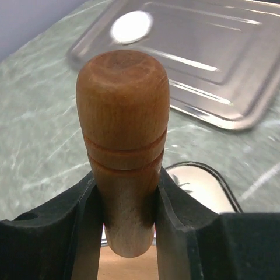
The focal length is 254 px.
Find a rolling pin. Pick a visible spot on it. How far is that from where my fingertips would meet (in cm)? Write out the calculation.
Where the fingertips would meet: at (130, 170), depth ≈ 14.9 cm
Rolling pin: at (123, 105), depth ≈ 7.0 cm
Forward = object depth − fingertip depth = 7.0 − 14.9 = -7.9 cm
Right of the fingertips ≈ 0.1 cm
Down from the fingertips ≈ -2.8 cm
Total distance = √(forward² + right² + down²) = √((-7.9)² + 0.1² + (-2.8)²) = 8.4 cm
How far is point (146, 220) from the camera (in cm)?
11.6
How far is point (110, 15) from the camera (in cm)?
49.0
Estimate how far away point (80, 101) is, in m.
0.07
